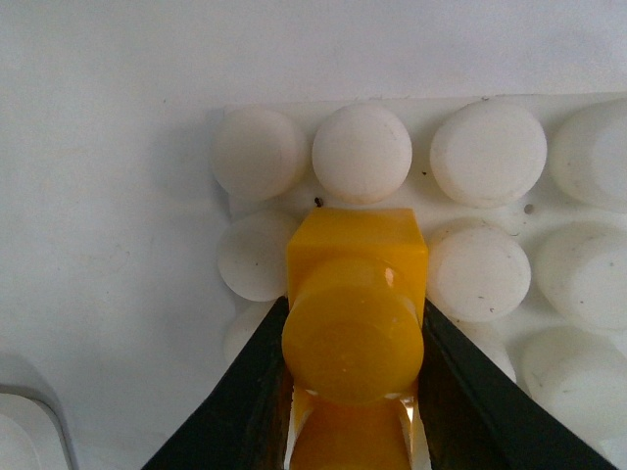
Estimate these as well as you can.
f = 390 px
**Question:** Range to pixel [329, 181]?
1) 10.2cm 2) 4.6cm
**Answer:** 1

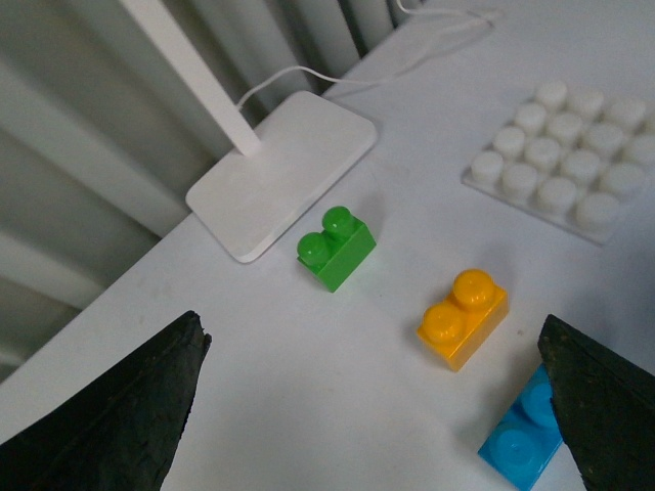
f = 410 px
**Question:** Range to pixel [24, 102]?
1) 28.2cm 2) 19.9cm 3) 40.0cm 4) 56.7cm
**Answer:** 3

